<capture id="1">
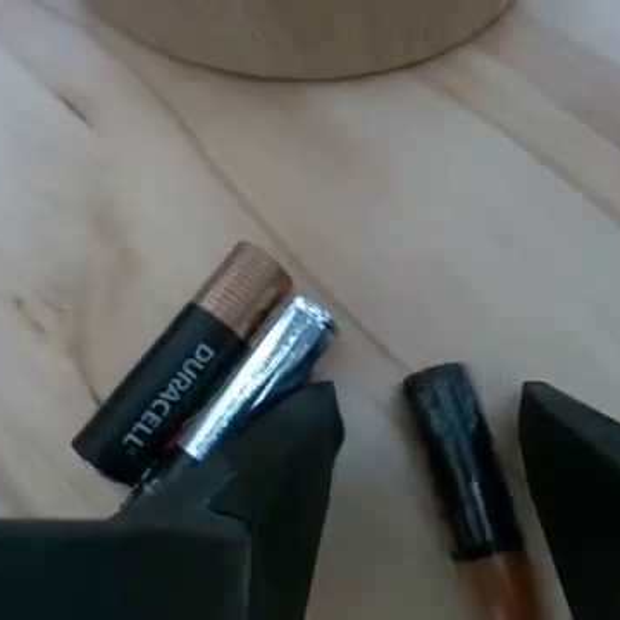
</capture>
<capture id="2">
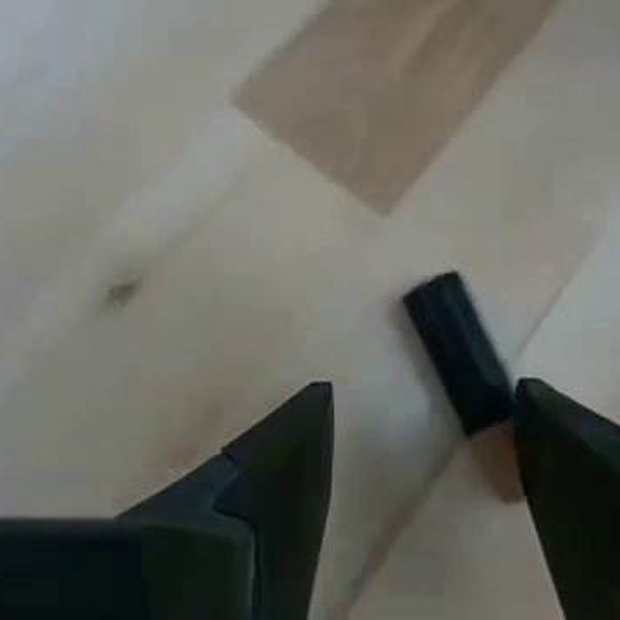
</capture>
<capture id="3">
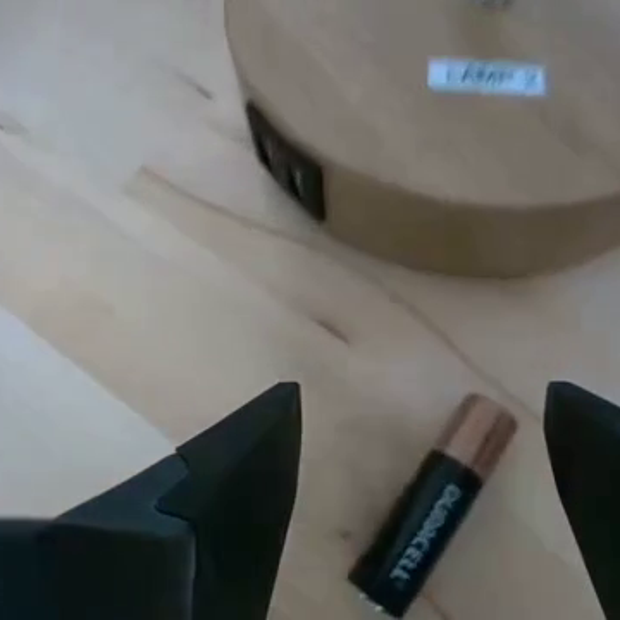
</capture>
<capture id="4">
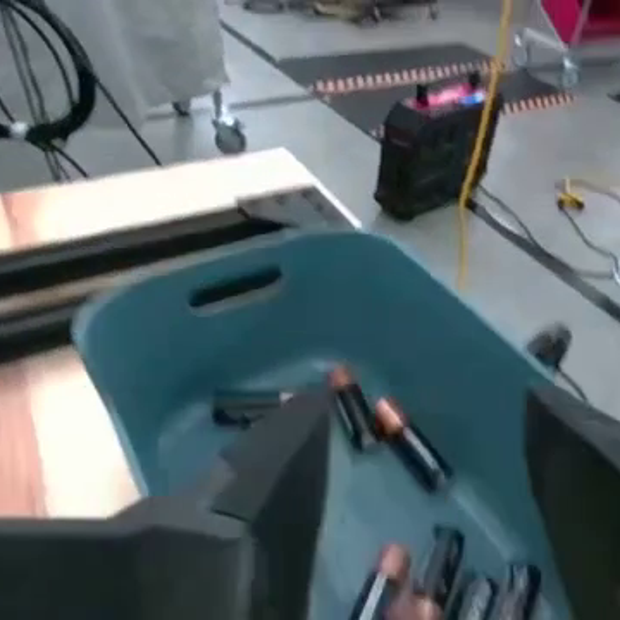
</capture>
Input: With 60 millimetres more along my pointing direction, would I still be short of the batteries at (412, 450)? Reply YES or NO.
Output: YES.
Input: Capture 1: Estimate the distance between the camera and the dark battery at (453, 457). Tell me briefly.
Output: Somewhere near 103 millimetres.
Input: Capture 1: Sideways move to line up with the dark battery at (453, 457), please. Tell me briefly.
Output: 5 millimetres to the right, roughly.
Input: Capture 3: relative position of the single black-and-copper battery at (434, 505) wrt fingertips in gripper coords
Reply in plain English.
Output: Estimate: 3 millimetres to the right, 21 millimetres down and 4 millimetres back.
